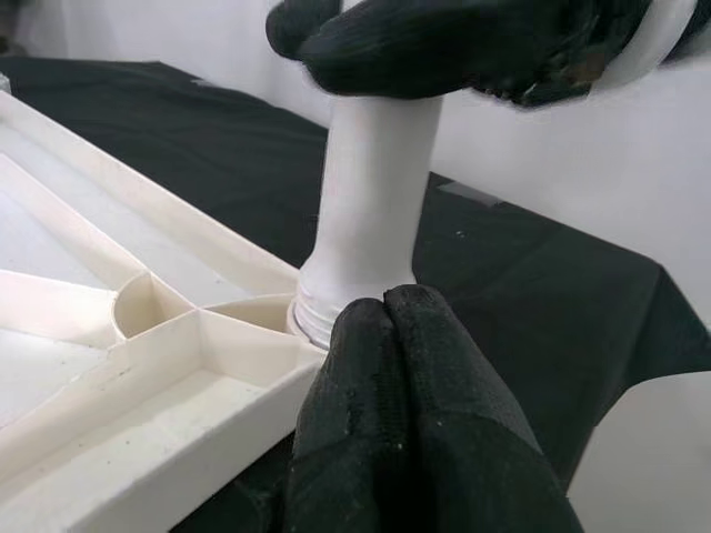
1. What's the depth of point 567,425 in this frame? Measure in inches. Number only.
8.8
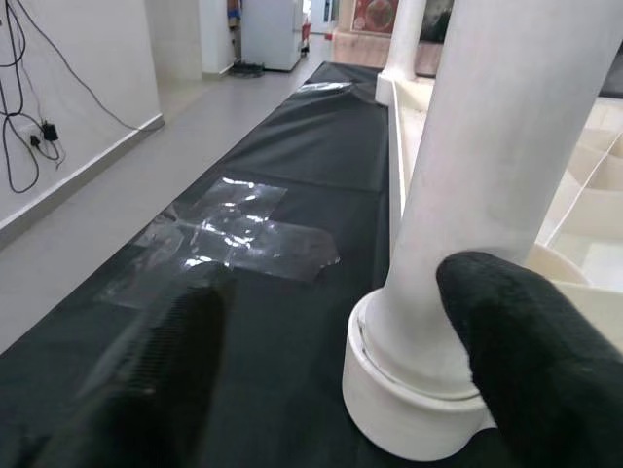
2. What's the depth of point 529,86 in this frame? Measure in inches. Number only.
3.2
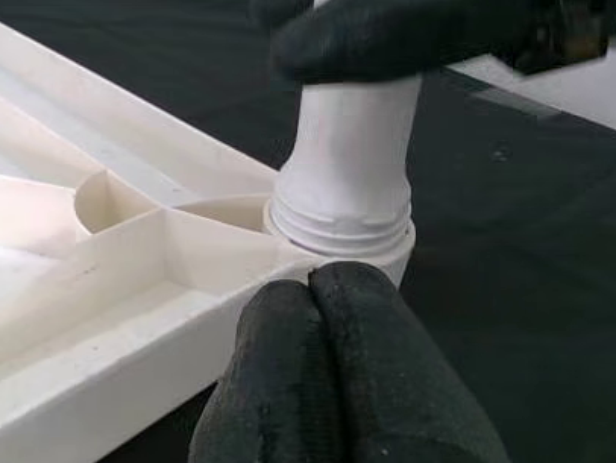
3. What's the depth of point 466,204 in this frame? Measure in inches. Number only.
12.9
